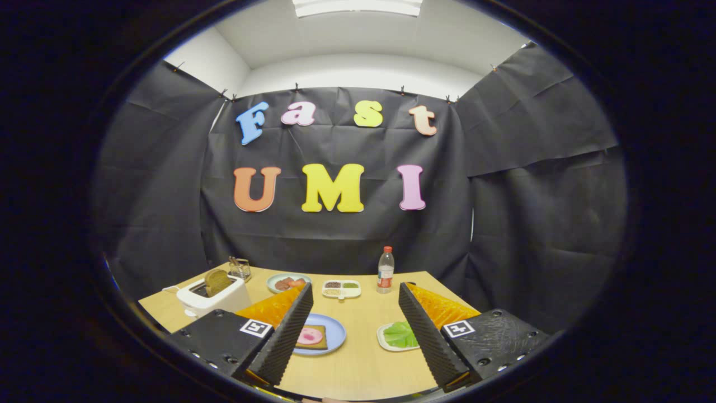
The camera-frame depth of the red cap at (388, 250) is 67.7 cm.
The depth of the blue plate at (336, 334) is 35.5 cm.
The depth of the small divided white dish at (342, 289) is 66.8 cm.
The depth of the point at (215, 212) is 83.8 cm.
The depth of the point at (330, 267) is 98.0 cm.
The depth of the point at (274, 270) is 92.1 cm.
